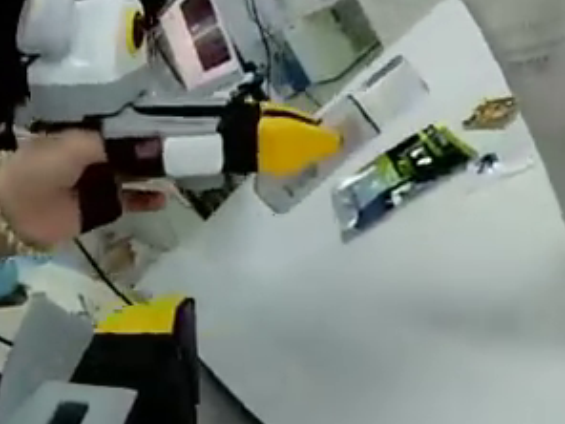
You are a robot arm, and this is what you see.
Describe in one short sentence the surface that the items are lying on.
The items are lying on a smooth white tabletop.

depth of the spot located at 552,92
148 mm.

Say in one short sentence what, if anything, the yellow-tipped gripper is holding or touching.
The gripper does not clearly appear to be holding anything, though its yellow tip is over a clear or pale item on the table.

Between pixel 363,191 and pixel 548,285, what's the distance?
256 mm.

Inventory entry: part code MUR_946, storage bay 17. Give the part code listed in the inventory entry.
MUR_946

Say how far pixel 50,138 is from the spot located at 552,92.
267 mm.

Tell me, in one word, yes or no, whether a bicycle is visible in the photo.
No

